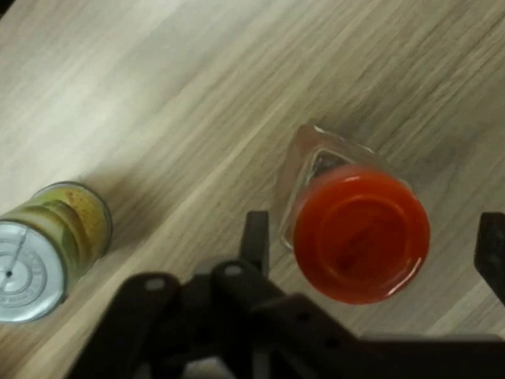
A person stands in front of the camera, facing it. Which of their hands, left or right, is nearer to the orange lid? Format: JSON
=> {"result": "left"}
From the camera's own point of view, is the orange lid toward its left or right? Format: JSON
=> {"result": "right"}
